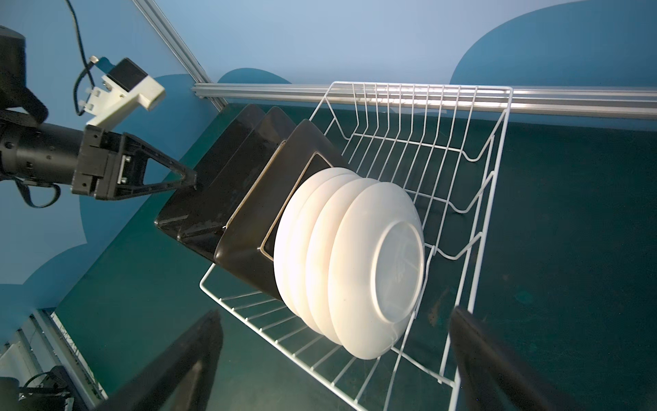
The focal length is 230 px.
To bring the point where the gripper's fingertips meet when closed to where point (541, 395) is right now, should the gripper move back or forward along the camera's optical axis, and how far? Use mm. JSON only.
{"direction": "back", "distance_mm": 42}

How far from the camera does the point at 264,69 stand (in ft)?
2.183

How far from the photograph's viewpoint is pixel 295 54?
0.579m

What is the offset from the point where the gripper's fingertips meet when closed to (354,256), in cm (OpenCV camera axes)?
(2.6, 1.6, 14.3)

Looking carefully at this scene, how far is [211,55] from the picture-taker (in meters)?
0.721

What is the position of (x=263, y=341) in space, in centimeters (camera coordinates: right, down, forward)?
(-11.1, 24.0, 38.0)

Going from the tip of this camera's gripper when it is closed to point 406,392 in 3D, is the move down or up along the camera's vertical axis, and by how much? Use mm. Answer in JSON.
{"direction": "down", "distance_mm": 199}

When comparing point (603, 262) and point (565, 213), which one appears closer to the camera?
point (603, 262)

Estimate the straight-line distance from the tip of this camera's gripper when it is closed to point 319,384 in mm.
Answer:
318

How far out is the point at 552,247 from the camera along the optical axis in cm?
33.1

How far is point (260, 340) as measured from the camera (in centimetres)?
38.3

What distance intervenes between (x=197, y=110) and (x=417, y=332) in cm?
89.7

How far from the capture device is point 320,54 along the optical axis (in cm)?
54.9

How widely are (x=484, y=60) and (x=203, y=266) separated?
67.2 centimetres

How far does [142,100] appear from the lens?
0.868ft

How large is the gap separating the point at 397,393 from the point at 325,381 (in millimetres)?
129

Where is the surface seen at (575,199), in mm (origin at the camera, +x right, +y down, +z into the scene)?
(377, 20, 353)

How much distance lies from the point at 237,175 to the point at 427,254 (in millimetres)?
311

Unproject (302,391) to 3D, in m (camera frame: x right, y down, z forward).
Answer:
(-0.040, 0.276, 0.330)

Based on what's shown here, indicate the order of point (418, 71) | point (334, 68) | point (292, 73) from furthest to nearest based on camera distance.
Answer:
point (292, 73), point (334, 68), point (418, 71)

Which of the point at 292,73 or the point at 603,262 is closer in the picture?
the point at 603,262

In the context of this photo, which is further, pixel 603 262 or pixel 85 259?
pixel 85 259

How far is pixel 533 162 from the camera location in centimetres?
40.3

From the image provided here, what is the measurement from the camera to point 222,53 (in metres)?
0.691

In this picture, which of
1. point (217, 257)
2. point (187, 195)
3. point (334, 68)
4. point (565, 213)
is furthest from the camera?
point (334, 68)

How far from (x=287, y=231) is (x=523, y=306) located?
0.327 m

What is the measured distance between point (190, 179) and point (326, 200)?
17.0cm
